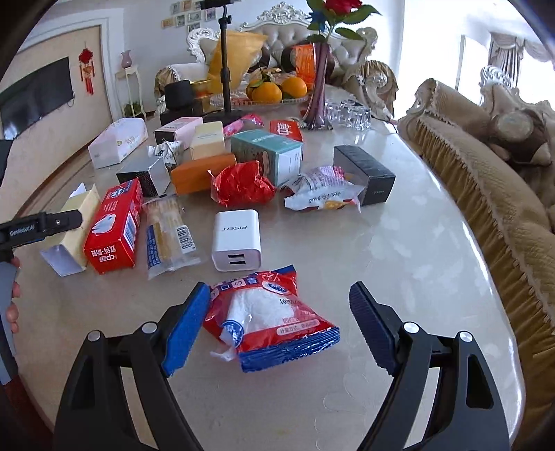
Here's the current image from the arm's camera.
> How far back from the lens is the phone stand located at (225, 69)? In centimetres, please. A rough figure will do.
36 cm
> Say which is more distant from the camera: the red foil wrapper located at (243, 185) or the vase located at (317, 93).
the vase
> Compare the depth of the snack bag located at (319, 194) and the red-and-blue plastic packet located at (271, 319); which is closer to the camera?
the red-and-blue plastic packet
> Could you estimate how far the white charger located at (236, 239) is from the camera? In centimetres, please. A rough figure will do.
15 cm
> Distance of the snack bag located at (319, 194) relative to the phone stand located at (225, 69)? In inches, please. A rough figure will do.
16 in
